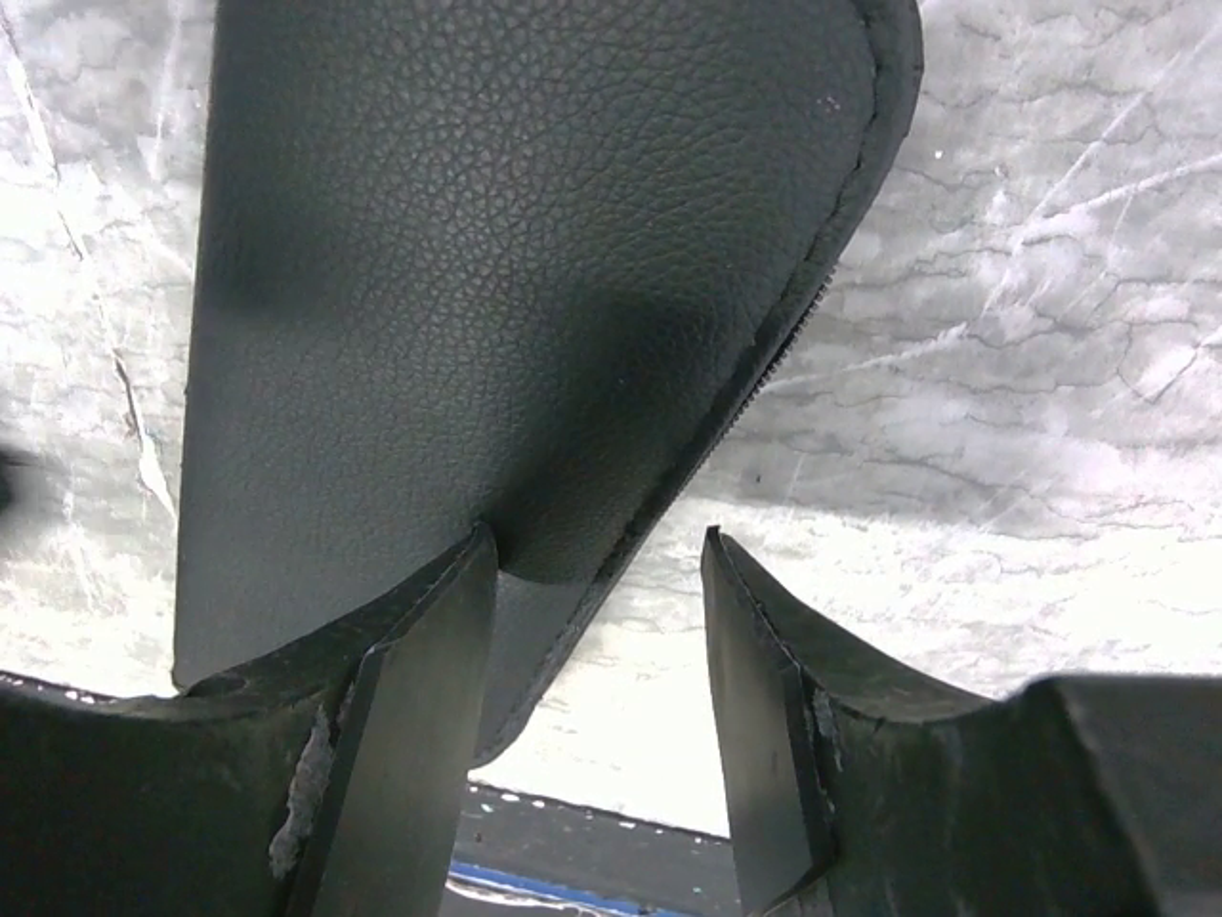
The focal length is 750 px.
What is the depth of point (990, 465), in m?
0.150
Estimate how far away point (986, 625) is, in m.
0.176
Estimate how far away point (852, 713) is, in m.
0.062
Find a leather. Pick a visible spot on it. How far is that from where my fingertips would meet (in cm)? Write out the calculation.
Where the fingertips would meet: at (598, 547), depth ≈ 14.9 cm
Leather: at (520, 239), depth ≈ 11.3 cm
Forward = object depth − fingertip depth = 11.3 − 14.9 = -3.6 cm
Right of the fingertips ≈ -1.0 cm
Down from the fingertips ≈ -5.1 cm
Distance = √(forward² + right² + down²) = √((-3.6)² + (-1.0)² + (-5.1)²) = 6.3 cm
